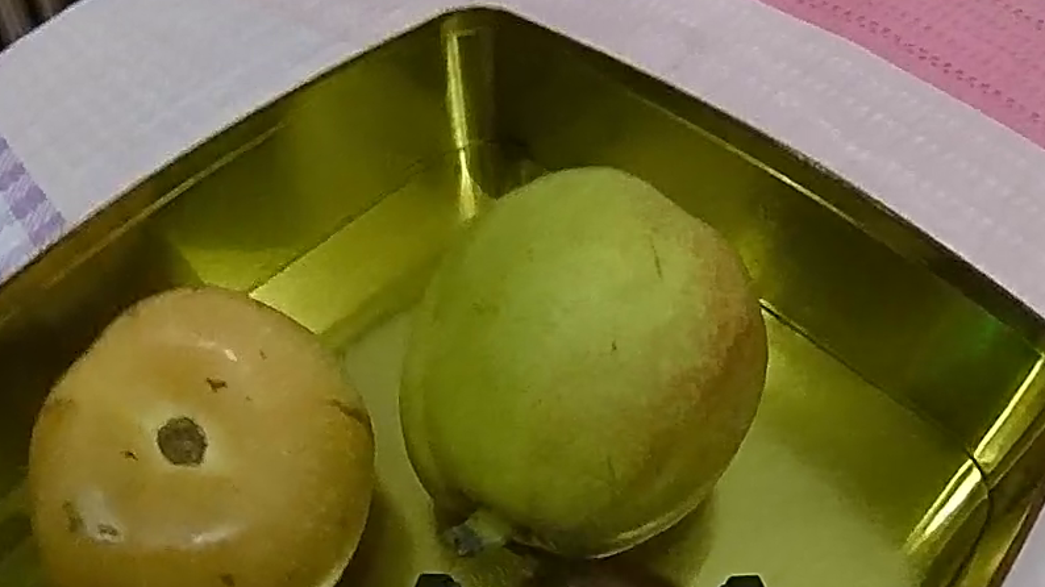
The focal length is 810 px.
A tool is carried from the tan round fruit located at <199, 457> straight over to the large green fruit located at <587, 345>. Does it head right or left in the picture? right
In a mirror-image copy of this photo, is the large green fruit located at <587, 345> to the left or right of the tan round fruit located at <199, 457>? left
